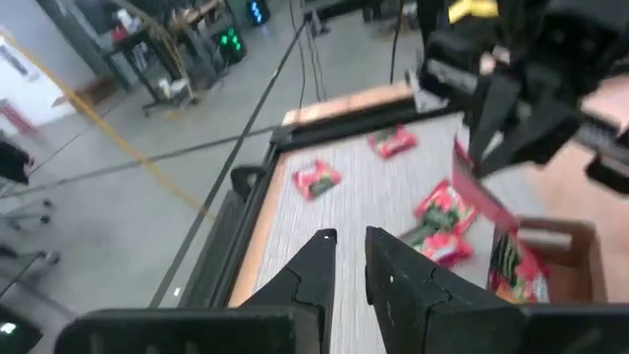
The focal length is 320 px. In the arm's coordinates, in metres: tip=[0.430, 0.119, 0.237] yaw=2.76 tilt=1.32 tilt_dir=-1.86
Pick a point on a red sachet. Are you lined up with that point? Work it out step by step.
Red sachet: at (315, 178)
Going straight down, the gripper lands: below the image
Gap right in the image ~ -0.094 m
Gap up in the image ~ 0.363 m
Image right, in the arm's axes = (cos(yaw), sin(yaw)) = (cos(2.76), sin(2.76)) = (-0.928, 0.372)
Image up, in the arm's axes = (-sin(yaw), cos(yaw)) = (-0.372, -0.928)
Move = gap right * image right + gap up * image up = -0.094 * (-0.928, 0.372) + 0.363 * (-0.372, -0.928) = (-0.048, -0.372) m
New position = tip + move = (0.430, 0.119) + (-0.048, -0.372) = (0.382, -0.253) m
Length of the move = sqrt((-0.048)**2 + (-0.372)**2) = 0.375 m
Lined up (within 0.02 m)? 0.375 >= 0.02, so no
